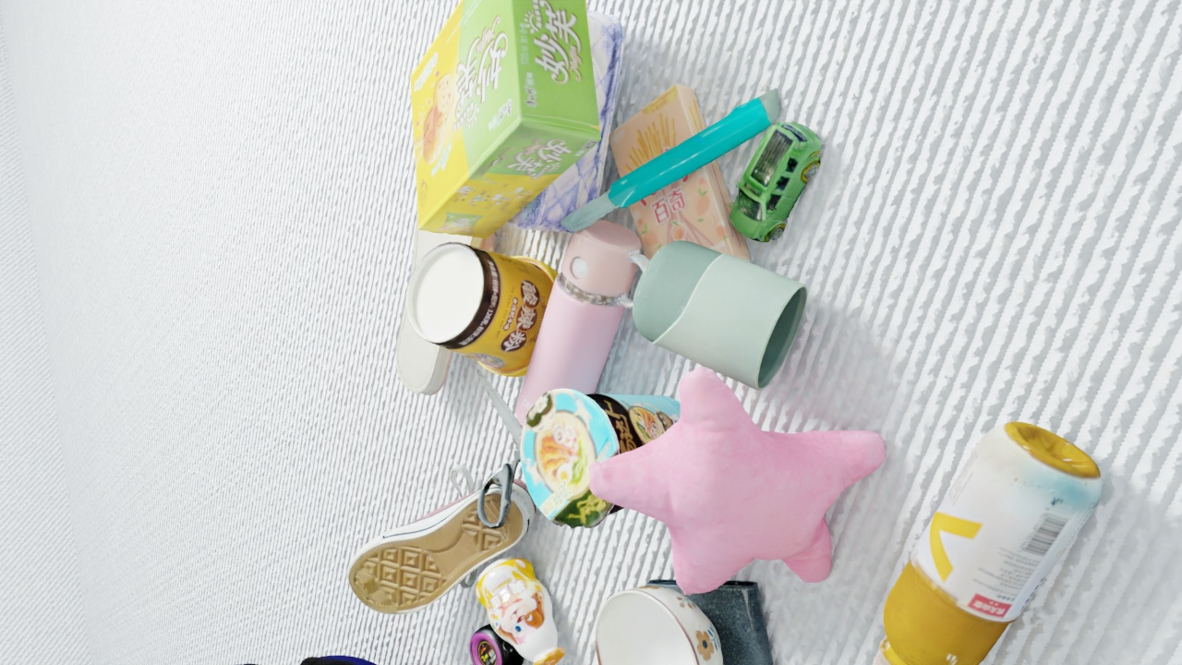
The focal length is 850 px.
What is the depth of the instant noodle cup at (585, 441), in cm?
68.7
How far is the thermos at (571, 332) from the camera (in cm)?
73.7
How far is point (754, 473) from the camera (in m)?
0.561
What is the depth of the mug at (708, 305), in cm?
63.0
